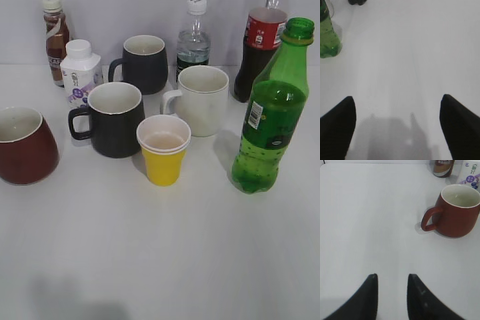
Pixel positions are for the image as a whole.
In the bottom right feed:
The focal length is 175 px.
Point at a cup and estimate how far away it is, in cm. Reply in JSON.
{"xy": [456, 210], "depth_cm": 32.6}
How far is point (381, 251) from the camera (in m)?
0.353
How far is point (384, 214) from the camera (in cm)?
43.2
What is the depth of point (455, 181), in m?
0.533
